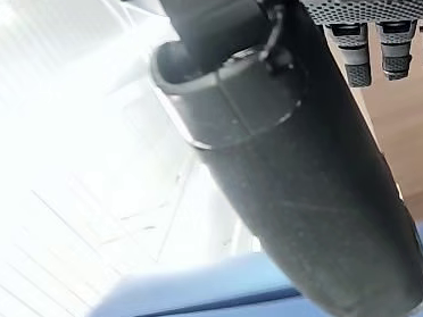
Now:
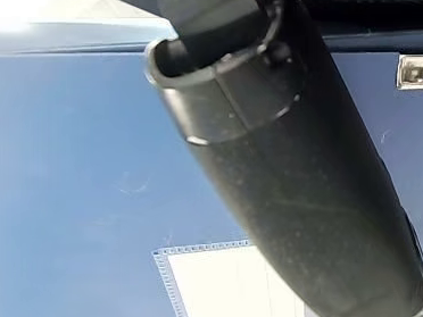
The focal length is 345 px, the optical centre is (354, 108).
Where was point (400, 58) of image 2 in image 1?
hidden
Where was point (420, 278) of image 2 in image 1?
on the gripper
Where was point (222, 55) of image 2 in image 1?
on the gripper
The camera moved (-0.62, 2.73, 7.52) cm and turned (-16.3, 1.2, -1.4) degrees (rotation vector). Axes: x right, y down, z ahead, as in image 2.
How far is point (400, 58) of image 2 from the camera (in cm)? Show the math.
Same point in image 1: hidden, so can't triangulate
Depth ≈ 10.5 cm
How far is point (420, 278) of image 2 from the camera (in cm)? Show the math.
Same point in image 1: it moves with the camera, so can't triangulate
Depth ≈ 8.9 cm
